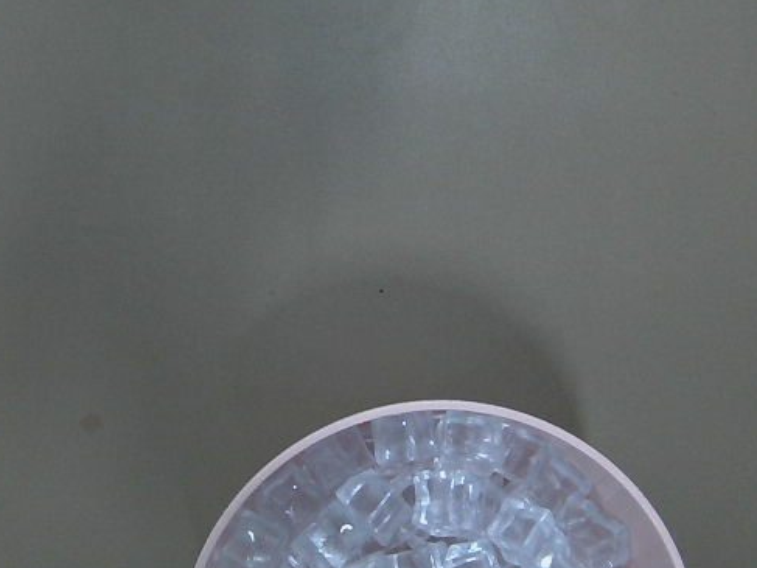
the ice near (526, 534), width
2.8 centimeters
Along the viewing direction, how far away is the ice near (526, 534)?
29.4 centimeters
